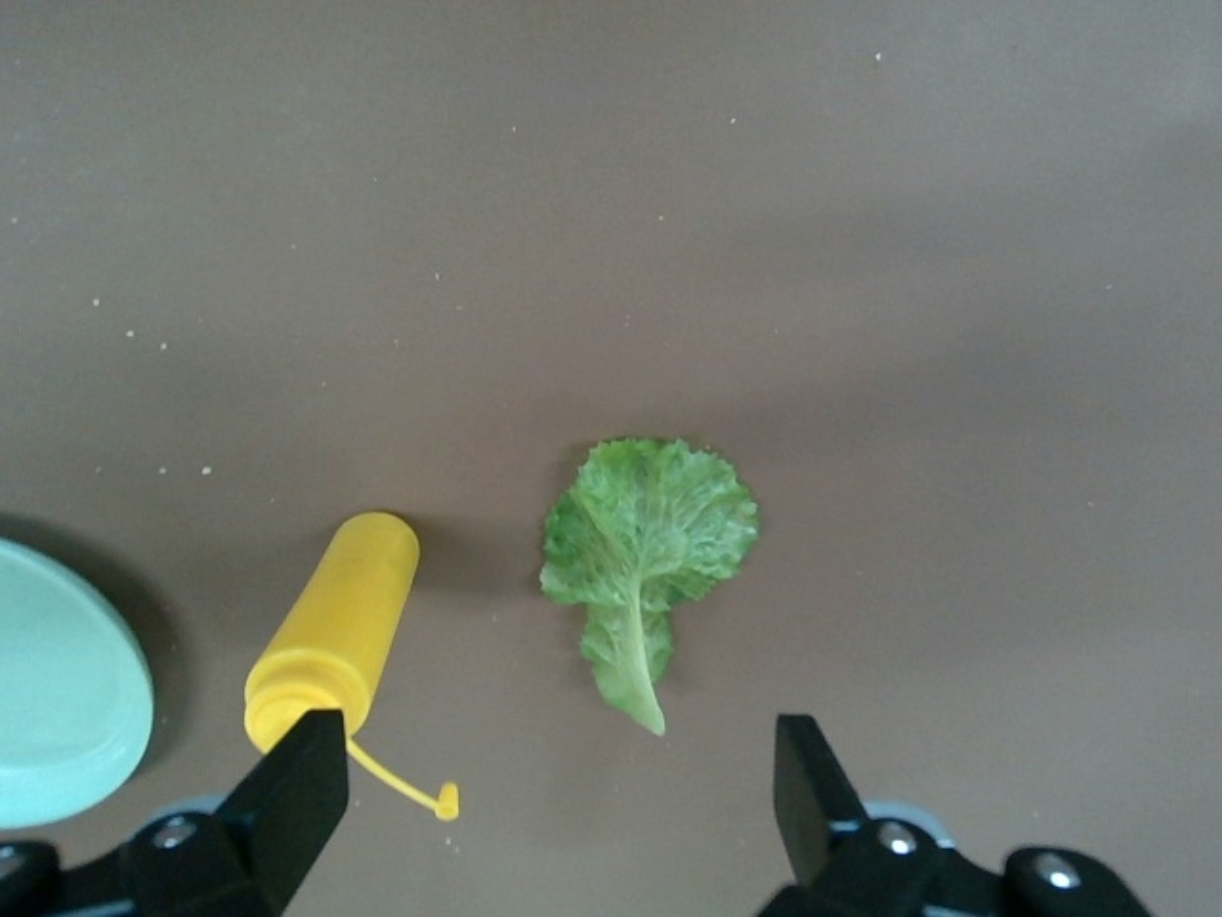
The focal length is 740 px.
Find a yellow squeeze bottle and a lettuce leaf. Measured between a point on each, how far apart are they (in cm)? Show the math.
Yellow squeeze bottle: at (325, 660), depth ≈ 28.8 cm
Lettuce leaf: at (655, 524), depth ≈ 40.2 cm
Difference across the image ≈ 14.2 cm
Depth difference = 40.2 - 28.8 = 11.4 cm
Straight-line distance = sqrt(difference across the image^2 + depth difference^2) = sqrt(14.2^2 + 11.4^2) = 18.2 cm
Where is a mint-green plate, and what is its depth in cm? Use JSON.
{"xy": [73, 673], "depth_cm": 42.5}
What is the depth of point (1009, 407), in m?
0.409
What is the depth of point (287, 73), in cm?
32.6
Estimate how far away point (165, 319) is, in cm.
36.1
